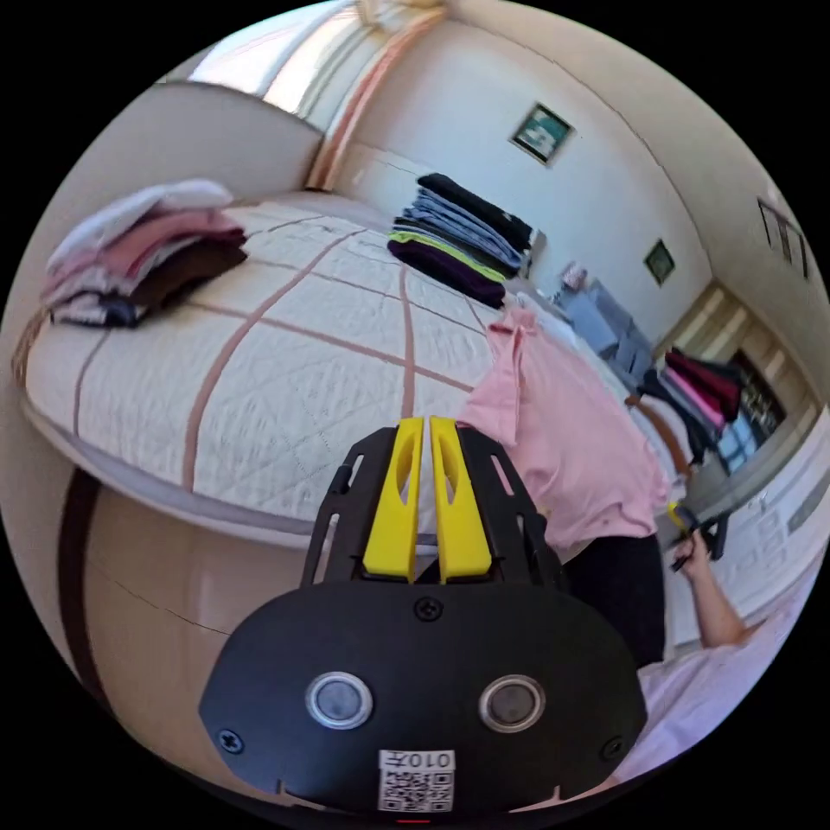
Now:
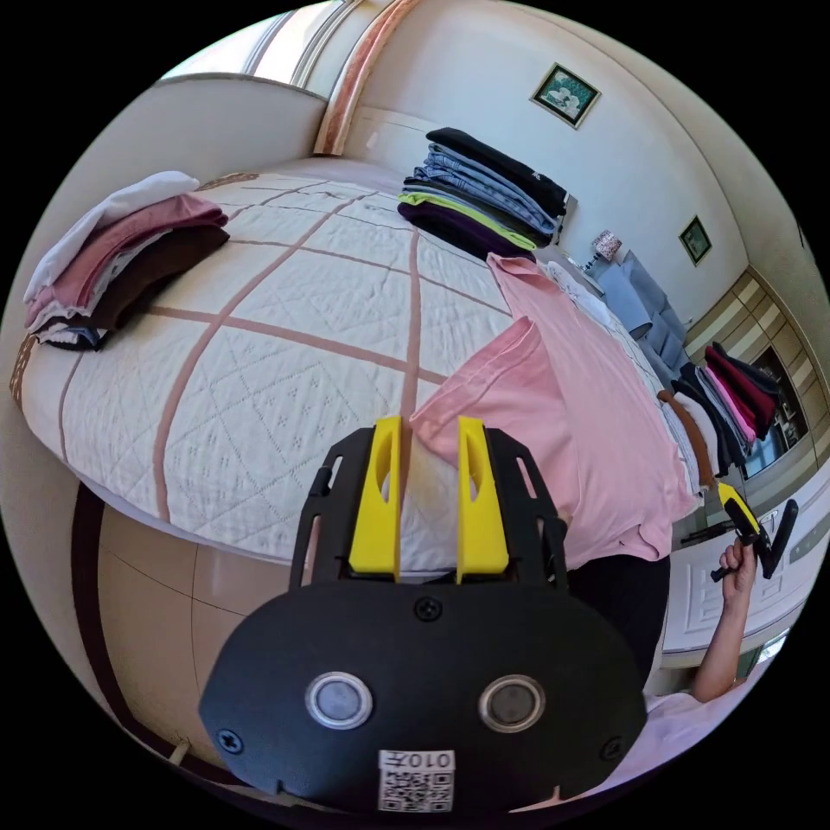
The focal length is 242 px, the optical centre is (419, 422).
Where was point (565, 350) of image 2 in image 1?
[532, 362]
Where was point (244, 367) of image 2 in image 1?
[279, 353]
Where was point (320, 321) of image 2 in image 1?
[337, 327]
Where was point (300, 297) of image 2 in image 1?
[318, 309]
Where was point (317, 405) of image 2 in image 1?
[341, 385]
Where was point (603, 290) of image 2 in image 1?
[571, 317]
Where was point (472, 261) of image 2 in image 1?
[450, 292]
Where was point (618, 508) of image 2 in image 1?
[591, 488]
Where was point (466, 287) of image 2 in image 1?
[447, 312]
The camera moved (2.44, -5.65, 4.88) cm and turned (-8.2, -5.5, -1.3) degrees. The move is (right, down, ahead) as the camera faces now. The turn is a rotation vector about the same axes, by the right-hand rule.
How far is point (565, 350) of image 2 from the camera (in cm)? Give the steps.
Match in image 1: (532, 362)
Lens distortion: too large to triangulate
Depth by eye ~ 38.0 cm
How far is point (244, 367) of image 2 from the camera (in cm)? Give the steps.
Match in image 1: (279, 353)
Lens distortion: too large to triangulate
Depth by eye ~ 16.3 cm
